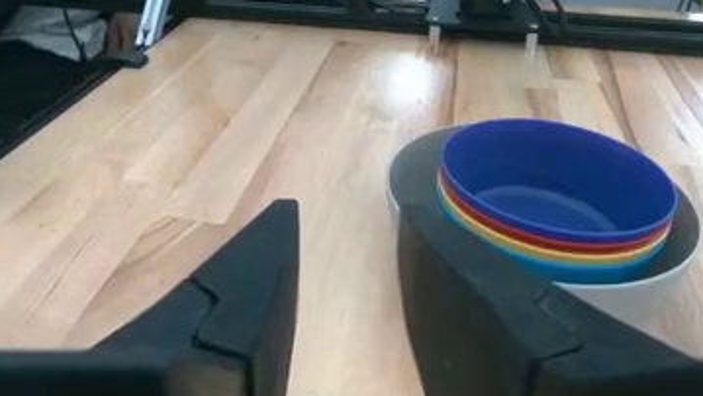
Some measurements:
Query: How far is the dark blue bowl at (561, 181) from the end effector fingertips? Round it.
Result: 0.31 metres
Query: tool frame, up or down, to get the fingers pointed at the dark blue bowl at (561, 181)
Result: down
